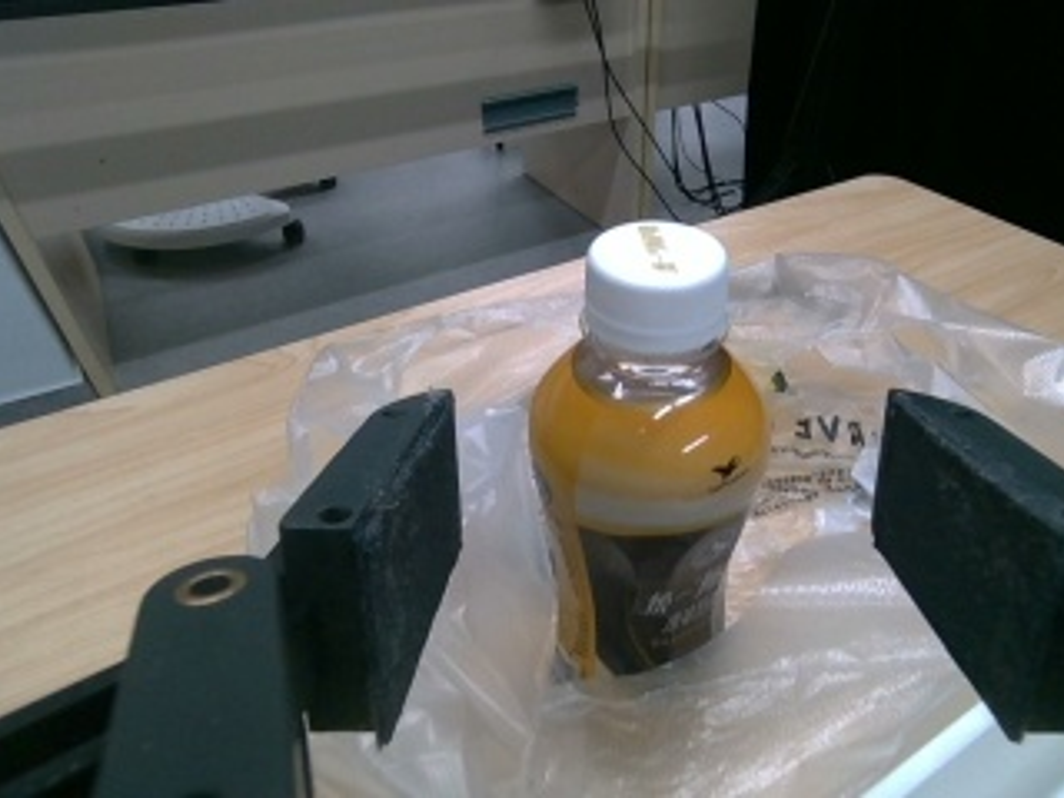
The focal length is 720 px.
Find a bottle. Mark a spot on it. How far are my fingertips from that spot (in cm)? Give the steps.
Where the fingertips would meet: at (654, 447), depth: about 11.4 cm
Bottle: at (653, 450), depth: about 15.4 cm
Forward = object depth - fingertip depth = 15.4 - 11.4 = 4.0 cm
Right of the fingertips: about 0.3 cm
Down from the fingertips: about 0.3 cm
Distance = sqrt(forward^2 + right^2 + down^2) = sqrt(4.0^2 + 0.3^2 + 0.3^2) = 4.0 cm
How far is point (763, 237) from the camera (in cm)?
52.0
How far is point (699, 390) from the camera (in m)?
0.16
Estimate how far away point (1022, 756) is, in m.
0.19
